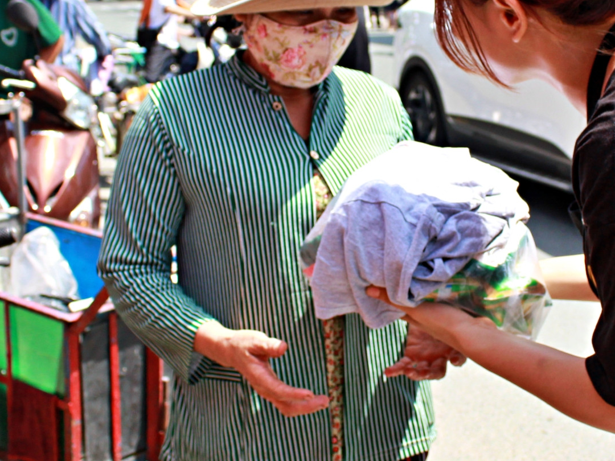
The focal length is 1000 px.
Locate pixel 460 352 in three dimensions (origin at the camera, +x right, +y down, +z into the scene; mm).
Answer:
(263, 209, 1714)

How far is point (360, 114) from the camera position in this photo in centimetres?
223

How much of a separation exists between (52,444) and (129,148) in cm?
132

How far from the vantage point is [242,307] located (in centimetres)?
203

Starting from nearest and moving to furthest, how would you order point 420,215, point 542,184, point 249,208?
point 420,215 → point 249,208 → point 542,184

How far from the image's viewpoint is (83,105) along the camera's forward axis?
550 centimetres

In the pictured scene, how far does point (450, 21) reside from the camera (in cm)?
149

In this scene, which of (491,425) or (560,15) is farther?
(491,425)

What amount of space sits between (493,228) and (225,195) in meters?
0.60

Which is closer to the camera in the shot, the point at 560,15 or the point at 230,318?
the point at 560,15

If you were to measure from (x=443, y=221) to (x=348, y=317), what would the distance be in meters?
0.50

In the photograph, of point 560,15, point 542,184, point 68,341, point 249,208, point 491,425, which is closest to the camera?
point 560,15

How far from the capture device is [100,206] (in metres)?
7.51

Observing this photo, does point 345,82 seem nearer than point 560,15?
No

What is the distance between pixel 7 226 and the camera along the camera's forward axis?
3311 mm

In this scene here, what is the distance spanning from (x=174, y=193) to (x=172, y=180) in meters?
0.03

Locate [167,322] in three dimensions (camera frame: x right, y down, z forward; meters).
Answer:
(-0.27, 0.18, 1.98)

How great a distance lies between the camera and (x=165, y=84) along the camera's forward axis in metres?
2.07

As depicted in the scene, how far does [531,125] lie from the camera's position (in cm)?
683

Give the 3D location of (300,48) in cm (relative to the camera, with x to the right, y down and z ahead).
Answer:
(-1, -37, 205)

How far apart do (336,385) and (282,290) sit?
23 cm

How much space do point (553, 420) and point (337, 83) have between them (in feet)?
8.05

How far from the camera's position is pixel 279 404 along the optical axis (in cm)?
186
